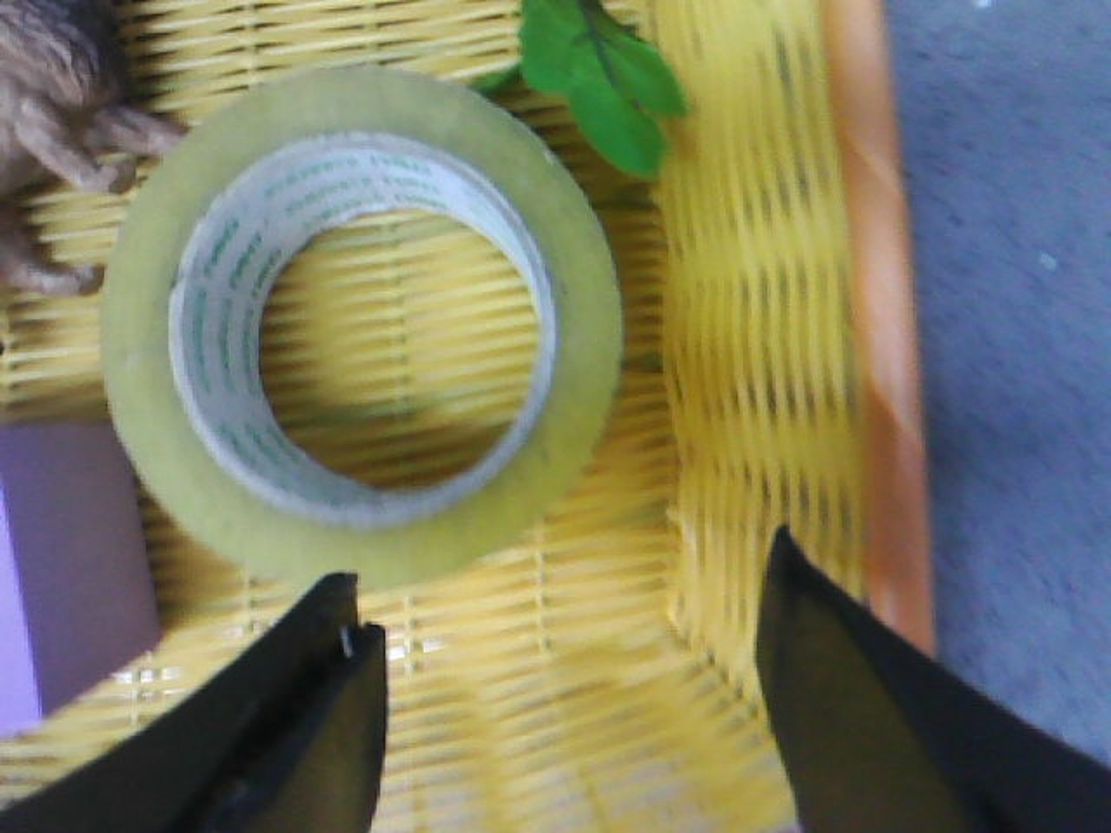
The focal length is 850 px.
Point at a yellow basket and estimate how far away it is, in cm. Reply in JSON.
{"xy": [577, 693], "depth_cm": 22.1}
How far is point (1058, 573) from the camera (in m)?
0.24
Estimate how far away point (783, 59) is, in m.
0.19
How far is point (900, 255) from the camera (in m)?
0.17
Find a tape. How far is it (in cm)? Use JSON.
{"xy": [322, 148], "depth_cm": 18.8}
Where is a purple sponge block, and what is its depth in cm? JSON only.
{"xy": [78, 611], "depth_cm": 19.1}
